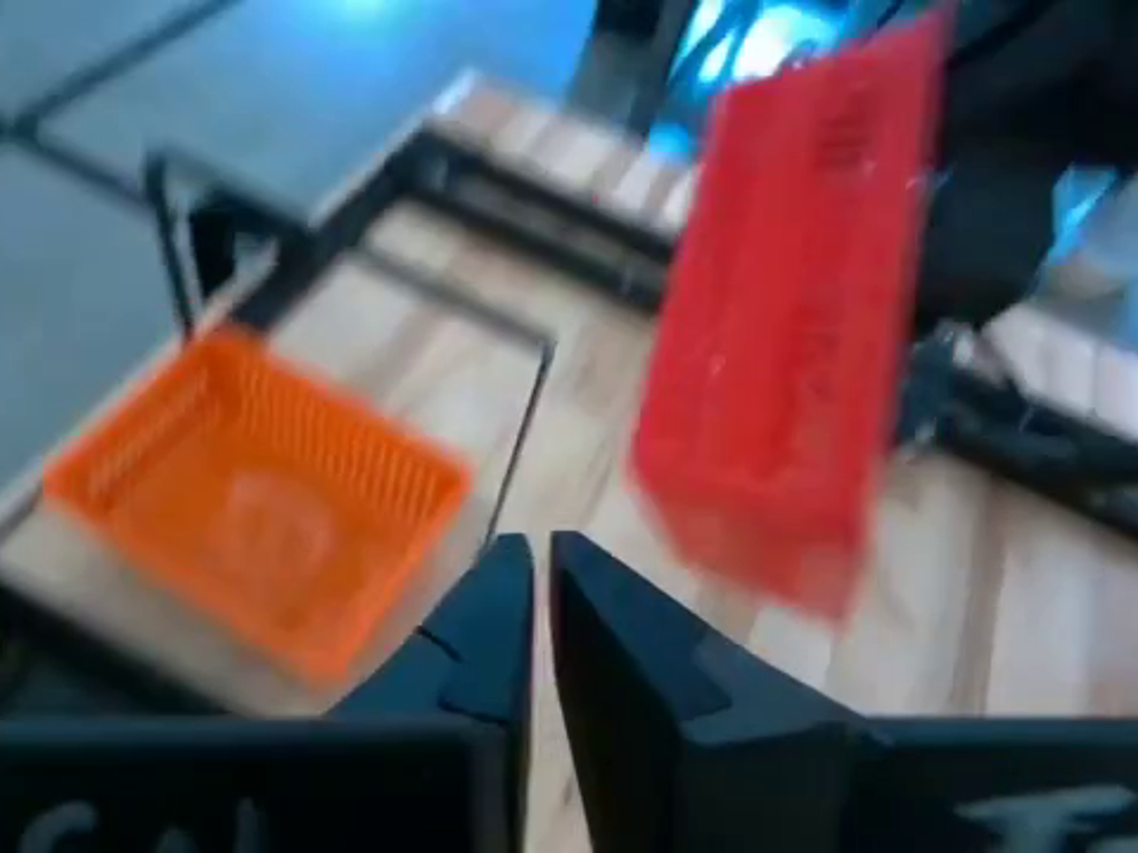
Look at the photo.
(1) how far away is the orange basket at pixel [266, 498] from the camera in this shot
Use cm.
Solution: 38.9 centimeters.
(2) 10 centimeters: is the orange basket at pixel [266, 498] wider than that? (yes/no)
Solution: Yes
